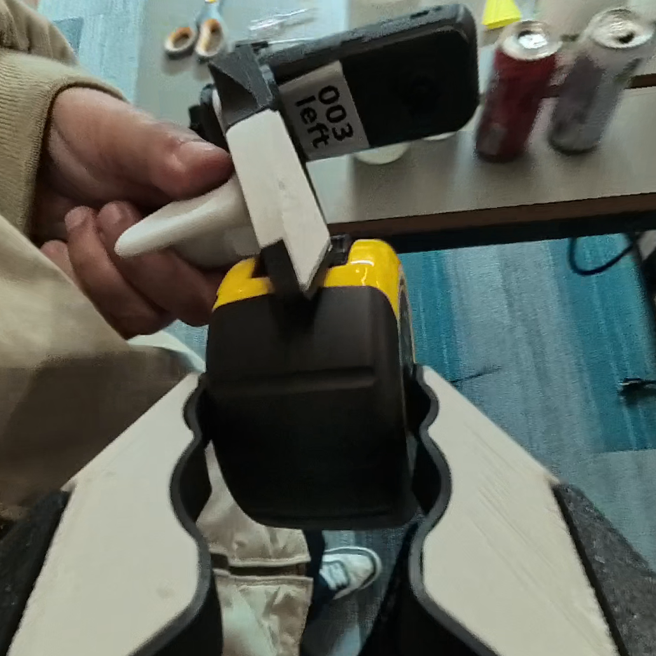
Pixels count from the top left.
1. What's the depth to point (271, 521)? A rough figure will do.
13 centimeters
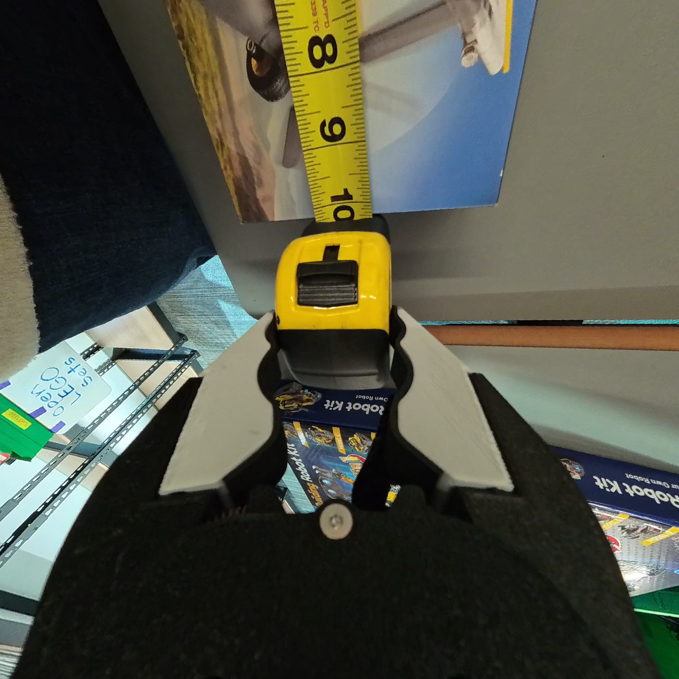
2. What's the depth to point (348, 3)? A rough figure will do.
10 centimeters
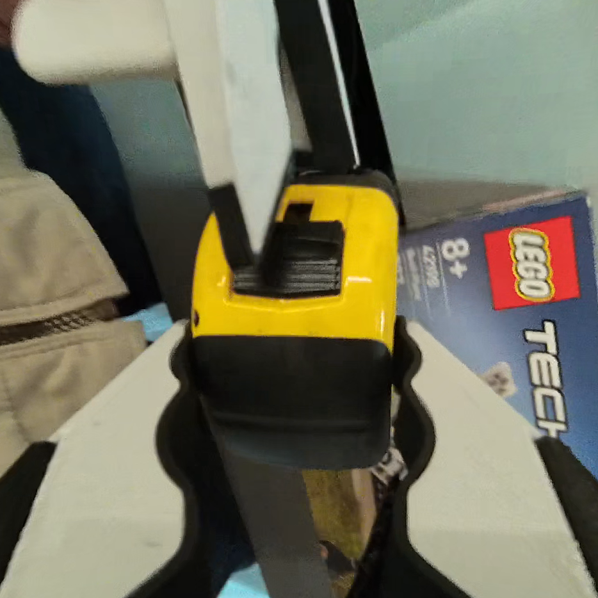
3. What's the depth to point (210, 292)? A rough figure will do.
12 centimeters
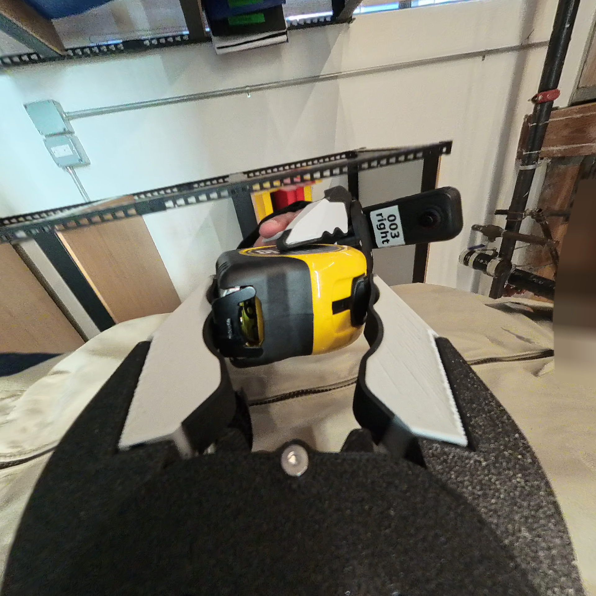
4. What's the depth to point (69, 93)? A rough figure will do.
100 centimeters
